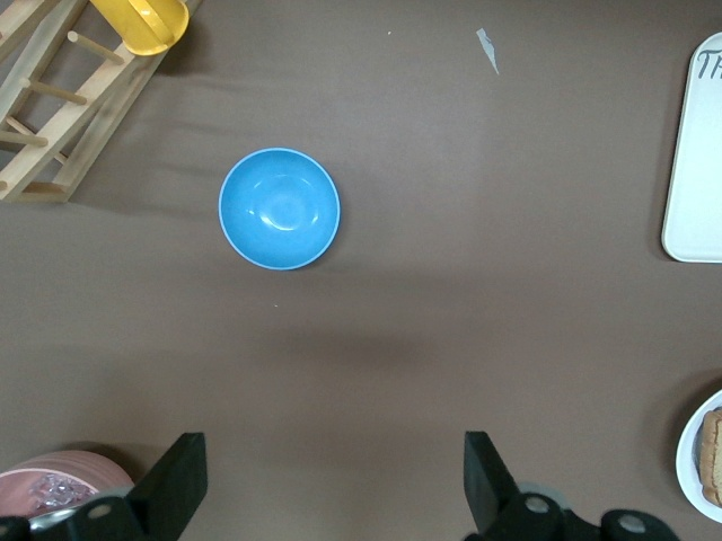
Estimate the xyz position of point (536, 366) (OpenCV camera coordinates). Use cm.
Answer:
(22.6, 12.0, 57.3)

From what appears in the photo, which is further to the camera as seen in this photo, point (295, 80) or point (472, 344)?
point (472, 344)

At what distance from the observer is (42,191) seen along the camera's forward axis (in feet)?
1.609

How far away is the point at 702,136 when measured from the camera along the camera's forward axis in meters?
0.517

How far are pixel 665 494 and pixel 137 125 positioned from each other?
2.796ft

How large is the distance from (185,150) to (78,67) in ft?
0.496

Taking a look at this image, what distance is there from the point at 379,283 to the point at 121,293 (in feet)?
1.078

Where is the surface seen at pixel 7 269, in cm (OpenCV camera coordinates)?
(-45.1, -0.7, 54.6)

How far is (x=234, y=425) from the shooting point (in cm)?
58.7

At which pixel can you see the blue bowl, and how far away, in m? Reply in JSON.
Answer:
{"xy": [279, 209], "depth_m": 0.522}

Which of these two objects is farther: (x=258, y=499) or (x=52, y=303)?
(x=258, y=499)

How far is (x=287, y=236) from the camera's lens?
527mm

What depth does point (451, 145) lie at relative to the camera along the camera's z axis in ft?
1.707

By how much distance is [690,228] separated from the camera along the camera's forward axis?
537 millimetres

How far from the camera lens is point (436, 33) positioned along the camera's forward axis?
49.7 centimetres

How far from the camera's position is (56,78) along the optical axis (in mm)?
505

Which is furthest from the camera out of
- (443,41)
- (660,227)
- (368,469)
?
(368,469)

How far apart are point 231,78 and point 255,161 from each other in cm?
11.1
